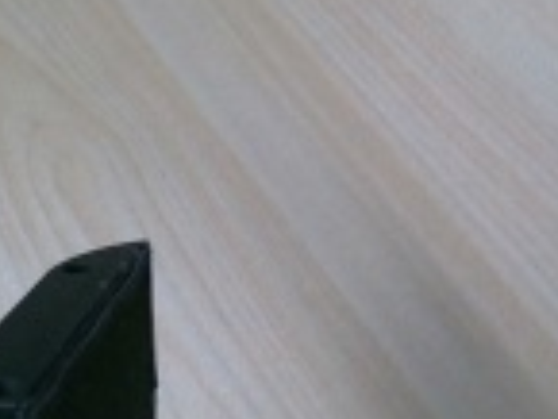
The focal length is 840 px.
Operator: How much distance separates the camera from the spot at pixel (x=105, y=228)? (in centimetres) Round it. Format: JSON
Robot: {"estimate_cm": 20}
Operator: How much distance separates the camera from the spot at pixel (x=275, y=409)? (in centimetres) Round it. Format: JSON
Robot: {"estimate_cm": 17}
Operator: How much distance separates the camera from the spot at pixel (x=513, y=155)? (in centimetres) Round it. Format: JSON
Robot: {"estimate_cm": 18}
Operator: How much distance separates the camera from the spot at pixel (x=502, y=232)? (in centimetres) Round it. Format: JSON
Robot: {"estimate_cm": 17}
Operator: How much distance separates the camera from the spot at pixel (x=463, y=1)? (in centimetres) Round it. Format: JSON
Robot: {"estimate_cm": 19}
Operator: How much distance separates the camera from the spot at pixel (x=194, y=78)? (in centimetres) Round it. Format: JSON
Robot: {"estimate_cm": 21}
